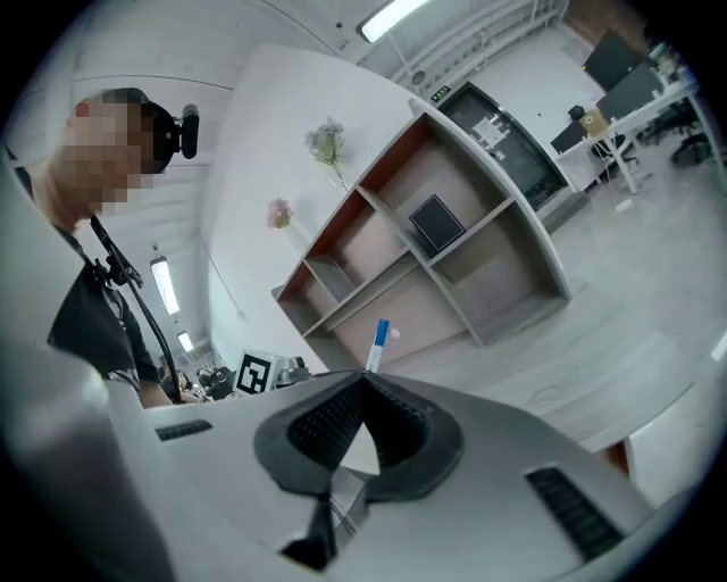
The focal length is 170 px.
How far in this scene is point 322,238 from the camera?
1.708 ft

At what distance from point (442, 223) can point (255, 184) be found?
3.356 feet

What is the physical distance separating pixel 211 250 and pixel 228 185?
2.975 feet

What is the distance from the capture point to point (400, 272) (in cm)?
54.4

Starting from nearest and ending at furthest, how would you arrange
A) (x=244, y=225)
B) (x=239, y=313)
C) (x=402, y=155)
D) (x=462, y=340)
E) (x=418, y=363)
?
(x=402, y=155) → (x=462, y=340) → (x=418, y=363) → (x=244, y=225) → (x=239, y=313)

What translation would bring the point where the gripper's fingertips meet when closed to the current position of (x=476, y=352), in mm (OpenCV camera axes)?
(306, 115, 281)

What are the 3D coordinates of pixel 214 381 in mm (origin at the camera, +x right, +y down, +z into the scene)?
(-1963, 1224, 1690)

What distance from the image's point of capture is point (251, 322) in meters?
1.423

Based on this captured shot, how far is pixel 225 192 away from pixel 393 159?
136.6 cm

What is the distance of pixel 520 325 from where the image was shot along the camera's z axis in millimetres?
330

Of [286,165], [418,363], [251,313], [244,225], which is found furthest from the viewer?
[251,313]

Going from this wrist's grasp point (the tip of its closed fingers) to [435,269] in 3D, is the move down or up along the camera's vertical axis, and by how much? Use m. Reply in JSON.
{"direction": "up", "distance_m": 0.101}

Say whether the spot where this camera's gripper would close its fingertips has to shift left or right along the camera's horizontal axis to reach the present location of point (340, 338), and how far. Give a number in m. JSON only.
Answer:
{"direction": "left", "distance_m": 0.100}

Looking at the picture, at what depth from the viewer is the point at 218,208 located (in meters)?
1.147

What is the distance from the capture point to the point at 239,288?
4.403 feet

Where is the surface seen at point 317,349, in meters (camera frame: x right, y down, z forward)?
(-0.202, 0.273, 0.739)

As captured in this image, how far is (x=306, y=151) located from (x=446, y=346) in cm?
91.9

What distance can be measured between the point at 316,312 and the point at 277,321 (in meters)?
0.514

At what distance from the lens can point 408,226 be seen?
1.586ft

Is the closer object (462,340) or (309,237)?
(462,340)

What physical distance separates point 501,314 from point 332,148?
714 mm

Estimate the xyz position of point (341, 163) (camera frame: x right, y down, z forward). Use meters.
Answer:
(-0.076, -0.455, 0.537)

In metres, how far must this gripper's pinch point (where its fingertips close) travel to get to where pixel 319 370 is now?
1.133

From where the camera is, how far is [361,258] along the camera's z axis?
614 millimetres

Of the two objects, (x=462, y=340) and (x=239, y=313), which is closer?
(x=462, y=340)

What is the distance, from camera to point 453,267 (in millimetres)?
468

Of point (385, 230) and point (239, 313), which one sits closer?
point (385, 230)
